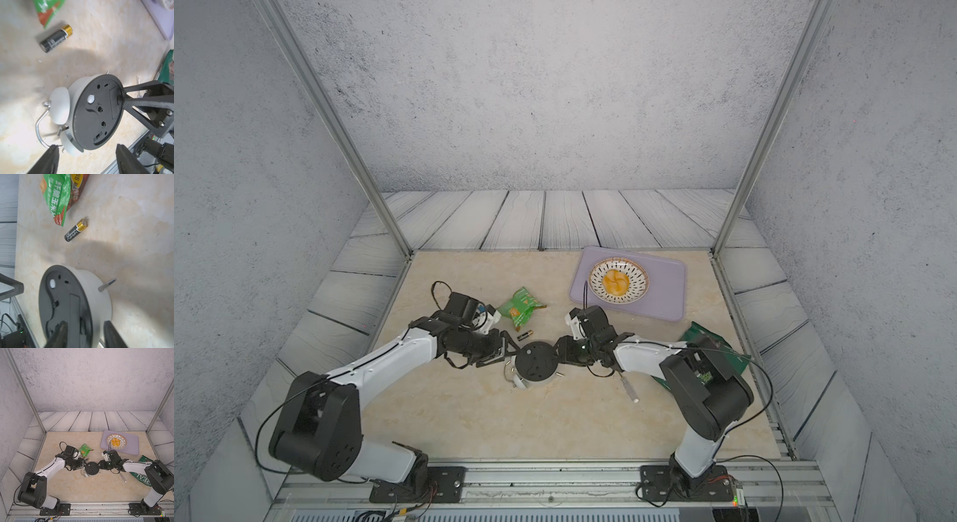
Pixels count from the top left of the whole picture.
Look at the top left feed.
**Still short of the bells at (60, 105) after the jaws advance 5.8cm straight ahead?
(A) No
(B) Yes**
(A) No

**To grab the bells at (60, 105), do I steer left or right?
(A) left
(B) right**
(A) left

